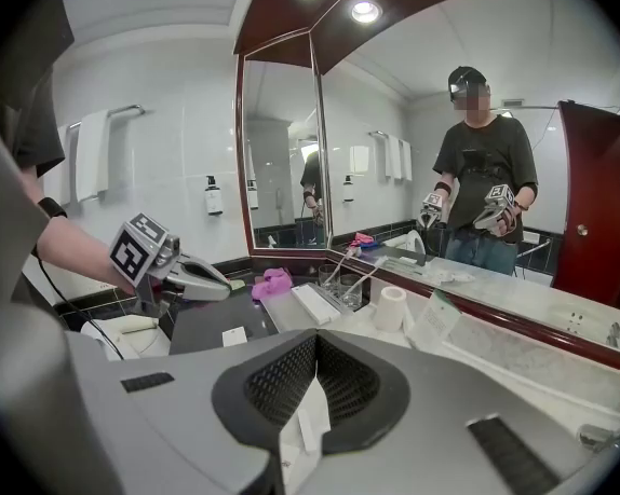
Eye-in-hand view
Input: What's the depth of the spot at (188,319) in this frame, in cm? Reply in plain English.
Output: From where the picture was taken, the spot at (188,319) is about 46.2 cm away.
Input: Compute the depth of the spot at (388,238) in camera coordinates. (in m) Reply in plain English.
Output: The estimated depth of the spot at (388,238) from the camera is 1.393 m.
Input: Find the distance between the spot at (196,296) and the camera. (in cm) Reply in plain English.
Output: The spot at (196,296) sits 21.3 cm from the camera.
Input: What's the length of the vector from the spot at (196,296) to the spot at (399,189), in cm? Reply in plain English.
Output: Taking depth into account, the spot at (196,296) and the spot at (399,189) are 164.8 cm apart.
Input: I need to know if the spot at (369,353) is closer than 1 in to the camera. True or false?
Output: false
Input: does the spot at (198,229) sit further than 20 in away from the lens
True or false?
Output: true
